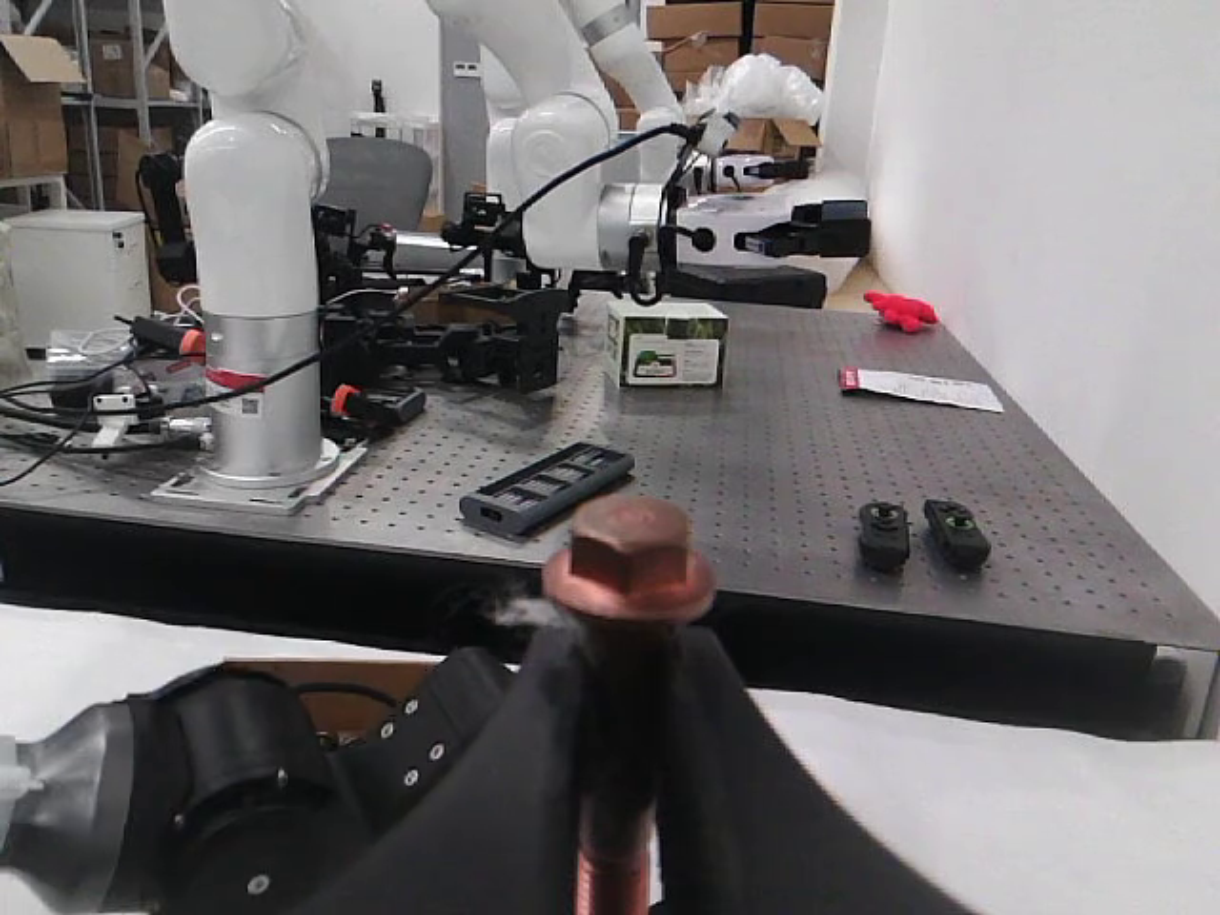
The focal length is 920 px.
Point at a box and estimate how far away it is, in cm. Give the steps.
Pixel: (668, 344)
Endpoints: (607, 344), (725, 344)
Size in pixels = 725 - 607 = 118 px
Physical size ≈ 15.7 cm
Depth = focal length × physical size / size in pixels = 920 × 15.7 / 118 = 122.4 cm
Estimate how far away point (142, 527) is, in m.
0.766
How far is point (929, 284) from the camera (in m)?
1.925
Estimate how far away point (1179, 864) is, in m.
0.542
